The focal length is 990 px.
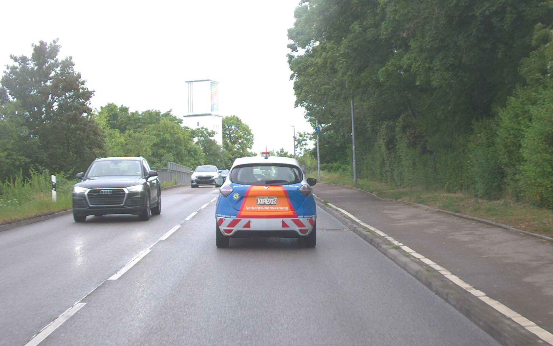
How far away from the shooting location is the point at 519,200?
24.6m

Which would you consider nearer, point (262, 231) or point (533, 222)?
point (262, 231)

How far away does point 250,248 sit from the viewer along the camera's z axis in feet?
51.6

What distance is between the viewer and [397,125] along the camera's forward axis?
4410 cm

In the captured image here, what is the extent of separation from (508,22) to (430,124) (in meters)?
15.8

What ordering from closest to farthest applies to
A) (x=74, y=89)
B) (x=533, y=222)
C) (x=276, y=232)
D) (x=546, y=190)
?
(x=276, y=232) < (x=533, y=222) < (x=546, y=190) < (x=74, y=89)

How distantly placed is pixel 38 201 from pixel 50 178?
330 inches

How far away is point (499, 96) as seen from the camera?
30976 millimetres

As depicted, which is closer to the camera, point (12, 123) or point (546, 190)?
point (546, 190)

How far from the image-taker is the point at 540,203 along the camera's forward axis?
21.6 meters

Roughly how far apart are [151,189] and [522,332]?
59.1 feet

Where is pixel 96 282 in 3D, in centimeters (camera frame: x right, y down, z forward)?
(-221, 139, 1221)

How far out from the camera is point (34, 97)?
39.7 meters

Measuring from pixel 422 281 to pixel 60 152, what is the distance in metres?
29.0

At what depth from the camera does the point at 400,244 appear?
15.9m

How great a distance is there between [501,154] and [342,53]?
8.79 meters

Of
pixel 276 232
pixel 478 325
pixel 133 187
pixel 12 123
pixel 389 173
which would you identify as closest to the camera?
pixel 478 325

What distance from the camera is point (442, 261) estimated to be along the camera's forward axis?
43.6 ft

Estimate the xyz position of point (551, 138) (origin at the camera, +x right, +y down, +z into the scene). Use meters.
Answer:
(5.42, -0.60, 19.28)

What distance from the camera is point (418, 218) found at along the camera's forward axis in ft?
73.7

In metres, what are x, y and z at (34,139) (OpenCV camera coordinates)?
(-9.69, -1.18, 39.84)

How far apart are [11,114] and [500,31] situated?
65.6ft

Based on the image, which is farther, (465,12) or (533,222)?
(465,12)
